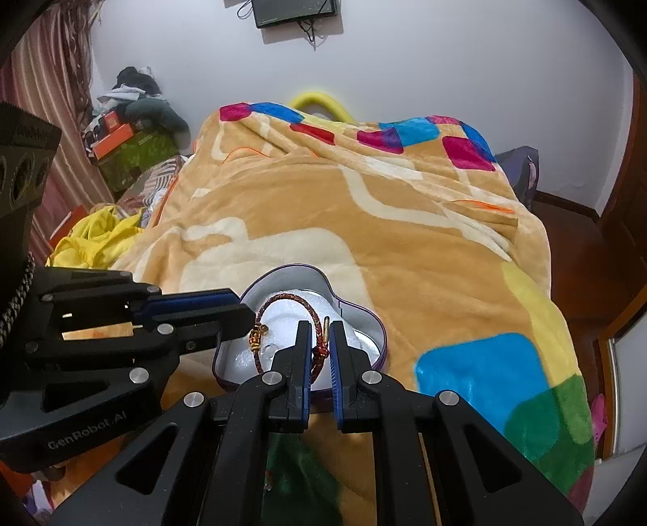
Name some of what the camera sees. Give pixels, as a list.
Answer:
- red braided bracelet (282,302)

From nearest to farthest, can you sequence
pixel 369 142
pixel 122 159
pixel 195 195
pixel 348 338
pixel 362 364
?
pixel 362 364 → pixel 348 338 → pixel 195 195 → pixel 369 142 → pixel 122 159

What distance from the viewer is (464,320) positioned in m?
0.157

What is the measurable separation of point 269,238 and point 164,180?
912mm

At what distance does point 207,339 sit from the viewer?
9.8 cm

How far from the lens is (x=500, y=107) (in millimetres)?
813

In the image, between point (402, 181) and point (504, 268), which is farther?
point (402, 181)

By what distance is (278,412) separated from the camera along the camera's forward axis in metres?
0.067

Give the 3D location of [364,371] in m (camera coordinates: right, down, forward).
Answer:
(0.018, 0.038, 0.085)

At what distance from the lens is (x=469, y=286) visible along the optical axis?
0.572 ft

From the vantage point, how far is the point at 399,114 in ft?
3.495

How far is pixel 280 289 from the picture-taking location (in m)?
0.182

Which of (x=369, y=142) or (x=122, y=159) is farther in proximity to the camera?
(x=122, y=159)

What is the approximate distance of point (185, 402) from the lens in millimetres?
61

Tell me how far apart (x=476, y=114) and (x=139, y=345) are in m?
1.477

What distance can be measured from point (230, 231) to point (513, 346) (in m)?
0.282

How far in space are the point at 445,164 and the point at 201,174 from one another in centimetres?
52.7

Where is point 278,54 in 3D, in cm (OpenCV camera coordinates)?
(-19.0, -111.3, 93.4)
